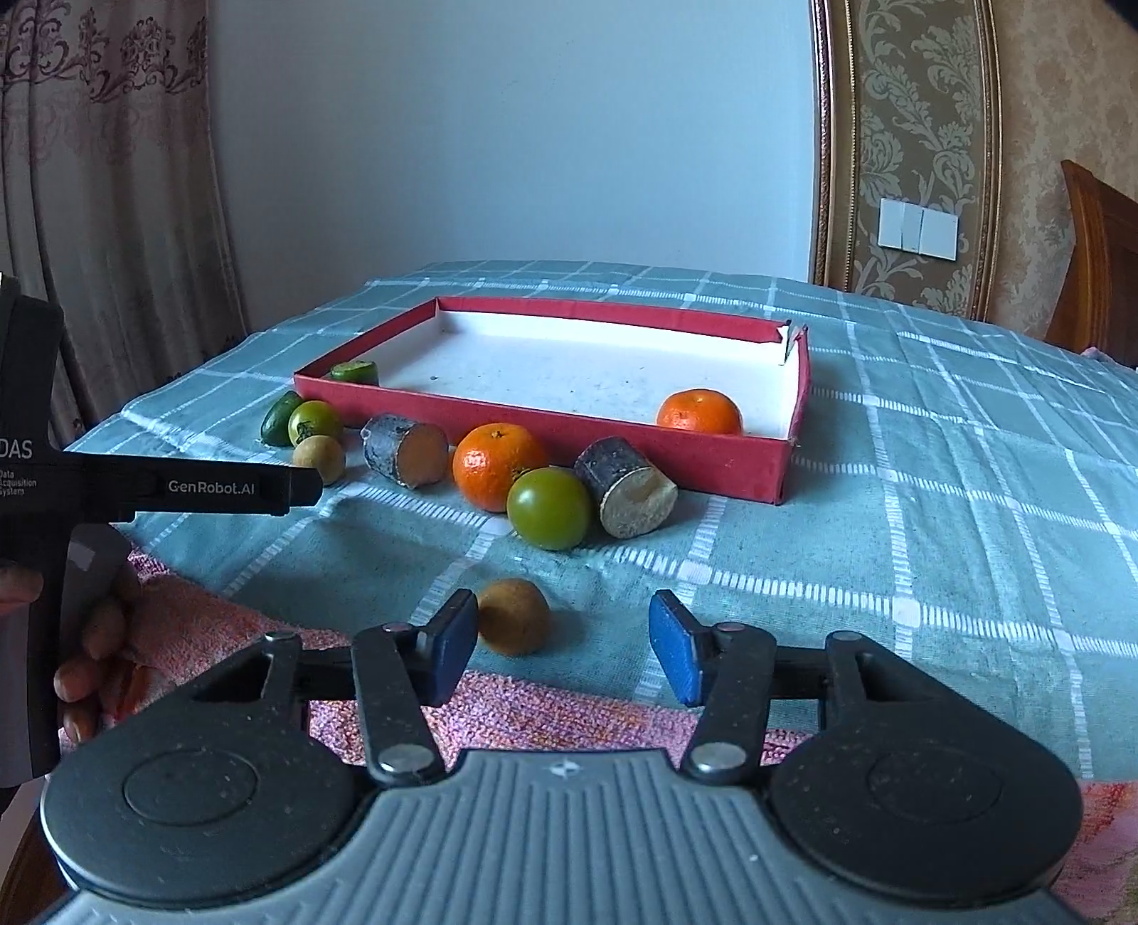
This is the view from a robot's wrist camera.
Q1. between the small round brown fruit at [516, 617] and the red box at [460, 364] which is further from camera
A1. the red box

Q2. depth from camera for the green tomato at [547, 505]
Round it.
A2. 21 cm

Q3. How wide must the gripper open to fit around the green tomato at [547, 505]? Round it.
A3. 3 cm

